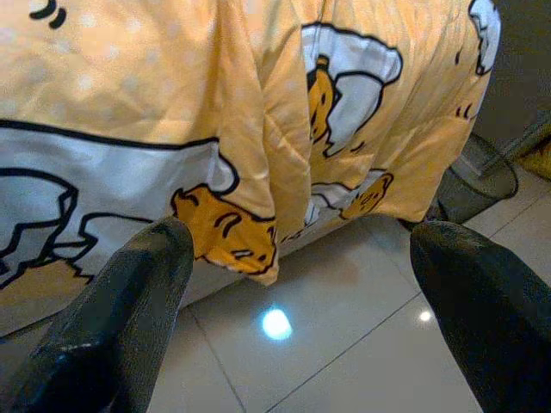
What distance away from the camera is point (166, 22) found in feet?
0.842

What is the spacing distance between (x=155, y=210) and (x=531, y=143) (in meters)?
1.255

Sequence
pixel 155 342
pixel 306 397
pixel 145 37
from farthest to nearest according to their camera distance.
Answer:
pixel 306 397 → pixel 145 37 → pixel 155 342

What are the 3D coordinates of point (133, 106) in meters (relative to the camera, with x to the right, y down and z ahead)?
(-0.109, -0.075, 0.265)

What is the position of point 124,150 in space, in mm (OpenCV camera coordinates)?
(-120, -44, 278)

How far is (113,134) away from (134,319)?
0.240 m

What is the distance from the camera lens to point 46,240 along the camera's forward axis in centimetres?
28.3

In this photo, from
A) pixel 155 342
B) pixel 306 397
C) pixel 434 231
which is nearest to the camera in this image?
pixel 155 342

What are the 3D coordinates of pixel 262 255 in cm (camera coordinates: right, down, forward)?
(-1.6, 5.7, 40.3)

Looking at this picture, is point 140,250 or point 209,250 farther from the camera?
point 209,250

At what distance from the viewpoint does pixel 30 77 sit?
0.737 feet

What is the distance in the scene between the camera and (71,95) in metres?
0.241

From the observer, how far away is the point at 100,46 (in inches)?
9.52

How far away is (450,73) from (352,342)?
56.5 cm

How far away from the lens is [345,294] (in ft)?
2.686

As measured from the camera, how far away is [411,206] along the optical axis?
0.741 m

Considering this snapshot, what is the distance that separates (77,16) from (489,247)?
0.274m

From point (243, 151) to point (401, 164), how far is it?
1.491 ft

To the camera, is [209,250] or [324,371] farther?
[324,371]

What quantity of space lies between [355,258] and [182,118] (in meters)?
0.670

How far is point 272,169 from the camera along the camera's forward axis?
0.361m

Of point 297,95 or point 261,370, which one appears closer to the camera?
point 297,95

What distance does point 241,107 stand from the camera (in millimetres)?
295
